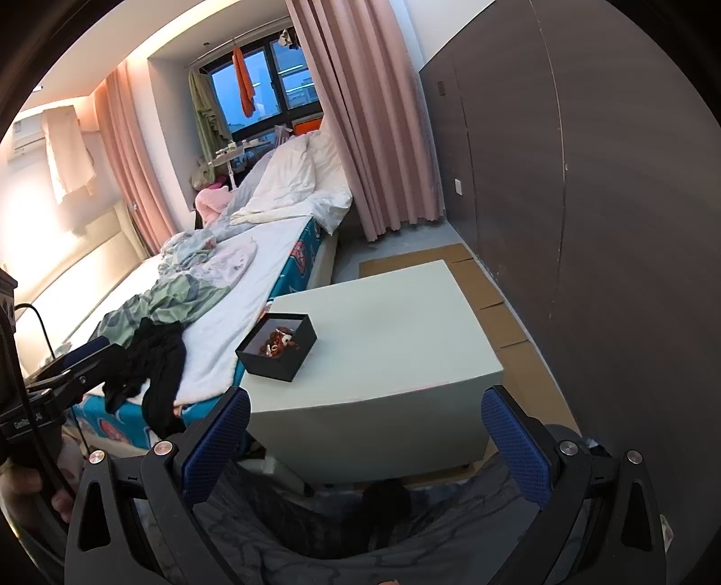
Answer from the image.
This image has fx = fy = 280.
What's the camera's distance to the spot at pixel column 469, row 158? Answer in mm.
about 1153 millimeters
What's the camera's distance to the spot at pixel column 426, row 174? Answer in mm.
about 1739 millimeters
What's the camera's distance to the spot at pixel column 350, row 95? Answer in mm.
about 1381 millimeters
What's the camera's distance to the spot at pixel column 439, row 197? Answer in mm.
about 1886 millimeters
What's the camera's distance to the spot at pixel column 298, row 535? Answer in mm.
about 413 millimeters
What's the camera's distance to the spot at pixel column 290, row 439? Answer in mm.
about 454 millimeters
